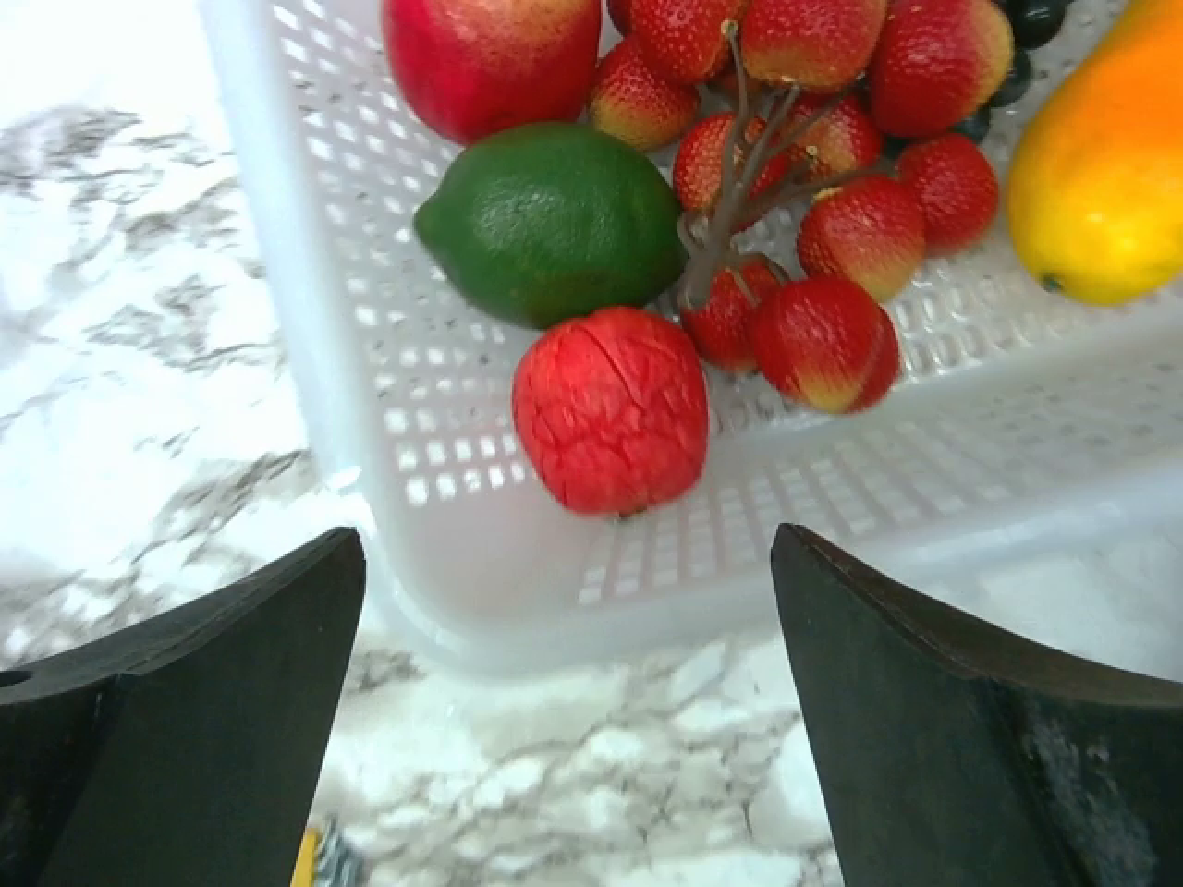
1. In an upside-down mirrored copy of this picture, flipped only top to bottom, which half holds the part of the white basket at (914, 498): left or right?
Right.
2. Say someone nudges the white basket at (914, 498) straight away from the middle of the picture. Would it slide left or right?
Right.
